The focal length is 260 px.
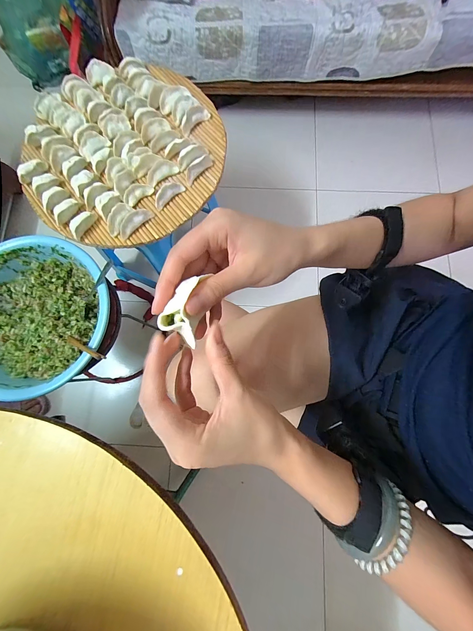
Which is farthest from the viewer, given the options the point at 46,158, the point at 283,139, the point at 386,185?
the point at 386,185

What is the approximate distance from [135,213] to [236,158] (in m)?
0.827

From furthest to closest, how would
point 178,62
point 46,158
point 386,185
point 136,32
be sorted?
1. point 386,185
2. point 178,62
3. point 136,32
4. point 46,158

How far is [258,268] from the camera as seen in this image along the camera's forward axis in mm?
208

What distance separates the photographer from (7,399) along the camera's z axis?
1.574 feet

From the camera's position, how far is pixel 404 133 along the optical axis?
1042mm

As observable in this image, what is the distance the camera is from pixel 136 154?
526 millimetres

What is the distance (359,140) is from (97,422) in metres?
1.487

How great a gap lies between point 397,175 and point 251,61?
0.799 meters

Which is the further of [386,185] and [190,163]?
[386,185]

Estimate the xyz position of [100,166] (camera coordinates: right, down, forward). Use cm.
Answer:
(-28.5, -31.1, 53.6)

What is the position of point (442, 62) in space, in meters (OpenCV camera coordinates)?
(0.650, -0.799, 0.809)

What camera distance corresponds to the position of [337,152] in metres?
1.127

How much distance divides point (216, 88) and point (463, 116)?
93.2cm

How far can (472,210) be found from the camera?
0.271 meters

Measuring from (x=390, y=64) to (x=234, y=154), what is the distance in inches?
23.43

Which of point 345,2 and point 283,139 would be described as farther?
point 283,139

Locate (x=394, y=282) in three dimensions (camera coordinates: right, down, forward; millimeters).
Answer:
(216, -45, 350)

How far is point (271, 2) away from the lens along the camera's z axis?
795 mm

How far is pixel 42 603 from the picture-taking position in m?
0.306

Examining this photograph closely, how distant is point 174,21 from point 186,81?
1.383 ft

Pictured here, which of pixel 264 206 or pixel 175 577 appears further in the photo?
pixel 264 206

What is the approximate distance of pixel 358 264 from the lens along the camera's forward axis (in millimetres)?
289
